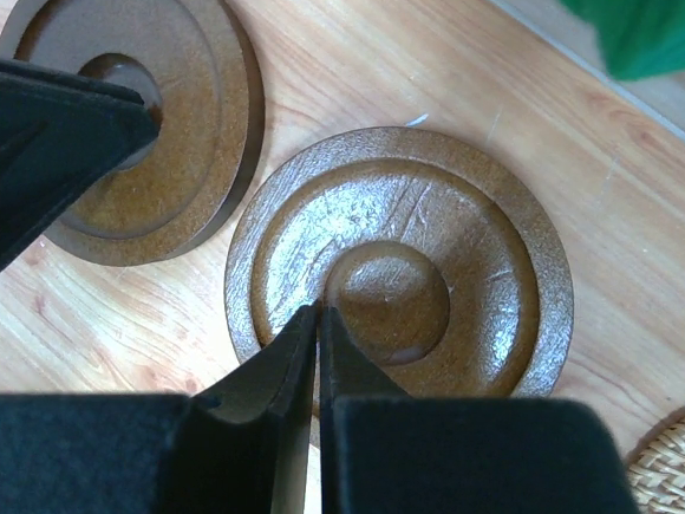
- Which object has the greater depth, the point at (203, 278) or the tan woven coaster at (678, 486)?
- The point at (203, 278).
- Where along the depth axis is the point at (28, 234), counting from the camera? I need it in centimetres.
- 13.5cm.
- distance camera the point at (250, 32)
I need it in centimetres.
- 15.4cm.
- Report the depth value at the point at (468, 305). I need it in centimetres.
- 13.9cm.
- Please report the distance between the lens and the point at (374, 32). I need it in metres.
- 0.143m.
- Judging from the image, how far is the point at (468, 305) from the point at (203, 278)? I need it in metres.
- 0.096m.
